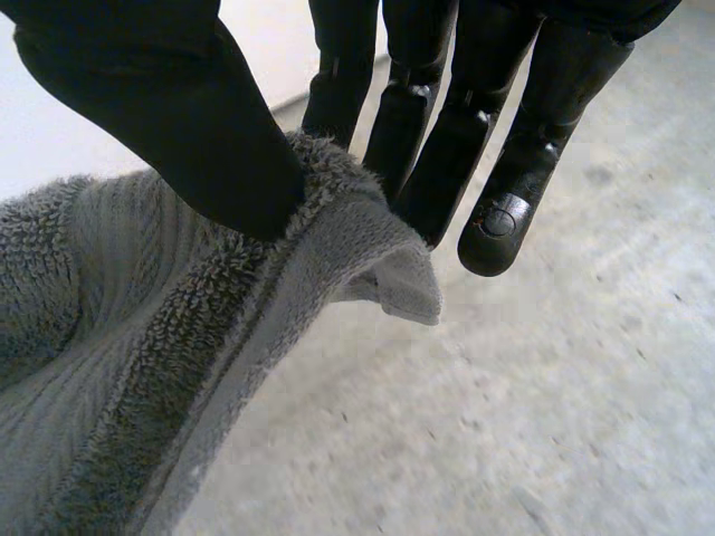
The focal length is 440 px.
which farther the point at 684,513 vs the point at 709,195	the point at 709,195
which farther the point at 344,334 vs the point at 600,457	the point at 344,334
which farther the point at 475,428 vs the point at 583,141	the point at 583,141
depth to the point at 345,319	70.9 centimetres
estimated 3D distance, the point at 709,195 to the point at 345,319	66.2 centimetres
